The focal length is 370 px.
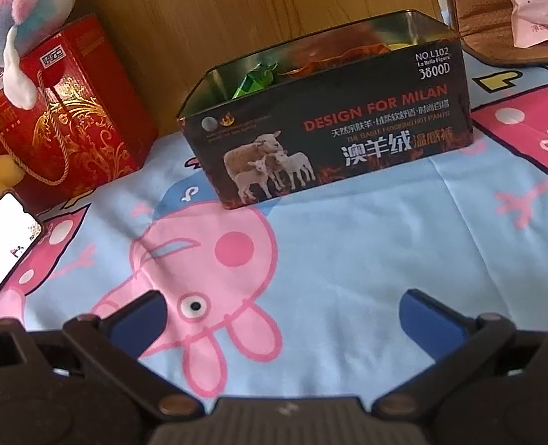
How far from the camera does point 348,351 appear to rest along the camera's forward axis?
0.551 feet

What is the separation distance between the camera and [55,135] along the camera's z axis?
1.250 ft

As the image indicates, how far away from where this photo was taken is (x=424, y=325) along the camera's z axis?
0.402 ft

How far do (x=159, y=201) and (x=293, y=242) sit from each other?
159 mm

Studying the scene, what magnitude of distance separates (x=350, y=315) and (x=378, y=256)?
4.0 centimetres

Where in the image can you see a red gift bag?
(65, 114)

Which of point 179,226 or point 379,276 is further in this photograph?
point 179,226

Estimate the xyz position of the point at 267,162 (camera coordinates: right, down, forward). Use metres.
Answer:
(-0.005, -0.041, 0.255)

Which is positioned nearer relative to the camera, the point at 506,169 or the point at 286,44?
the point at 506,169

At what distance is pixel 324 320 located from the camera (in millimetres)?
185

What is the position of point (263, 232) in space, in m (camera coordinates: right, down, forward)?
(-0.007, 0.007, 0.251)

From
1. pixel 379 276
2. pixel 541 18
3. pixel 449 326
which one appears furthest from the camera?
pixel 541 18

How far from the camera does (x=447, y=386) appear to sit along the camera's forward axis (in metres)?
0.061

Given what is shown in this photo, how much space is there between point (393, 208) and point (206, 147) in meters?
0.131

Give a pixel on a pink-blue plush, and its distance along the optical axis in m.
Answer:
[20, 0], 0.253 m

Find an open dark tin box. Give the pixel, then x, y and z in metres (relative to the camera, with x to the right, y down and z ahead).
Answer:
[329, 134], at (0.037, -0.058, 0.240)

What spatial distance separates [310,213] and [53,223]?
328mm

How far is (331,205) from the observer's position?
0.247 meters

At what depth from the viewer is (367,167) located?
255 millimetres

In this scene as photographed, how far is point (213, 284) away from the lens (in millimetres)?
233
